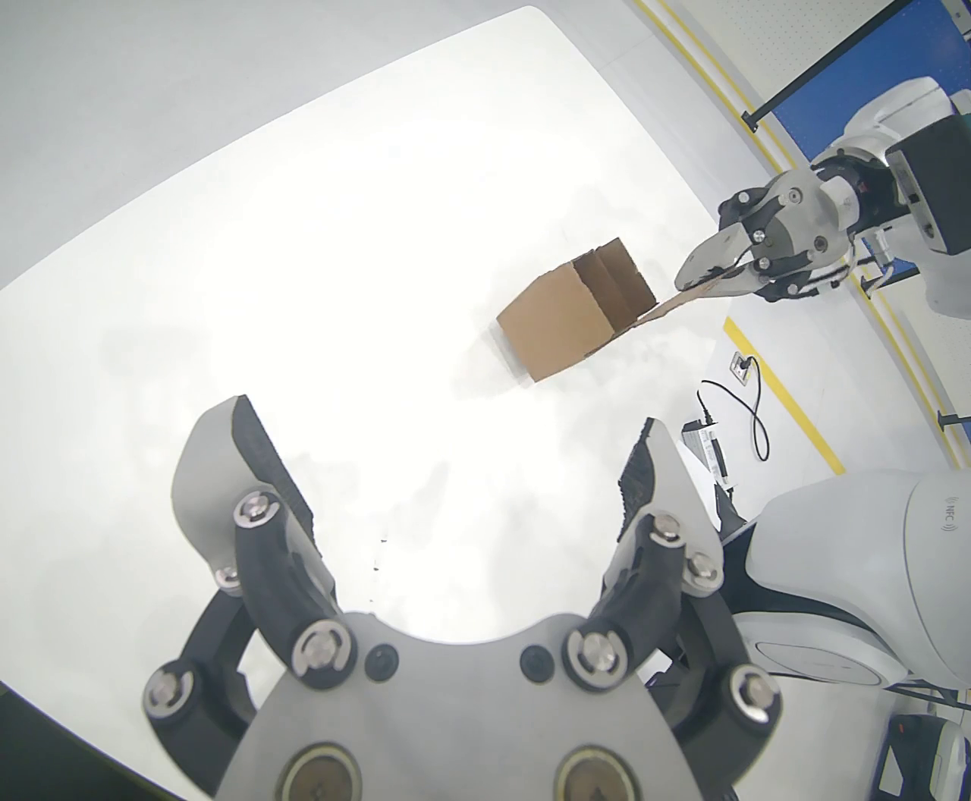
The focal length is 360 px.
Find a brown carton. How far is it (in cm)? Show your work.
Pixel: (567, 325)
Edges: (547, 271), (594, 353)
Apparent span = sqrt((594 - 547)^2 + (353 - 271)^2) = 95 px
Physical span: about 8.4 cm
Distance = focal length * physical span / apparent span = 360 * 8.4 / 95 = 31.8 cm
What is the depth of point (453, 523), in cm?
33.6
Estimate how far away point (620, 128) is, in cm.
58.0
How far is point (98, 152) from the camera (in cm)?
78.7
